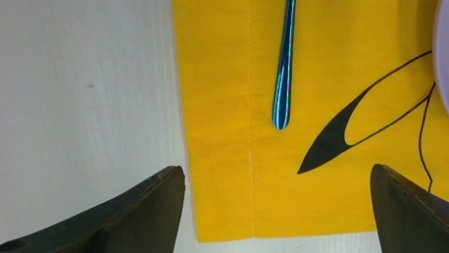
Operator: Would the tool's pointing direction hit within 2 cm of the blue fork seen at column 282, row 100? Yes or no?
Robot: No
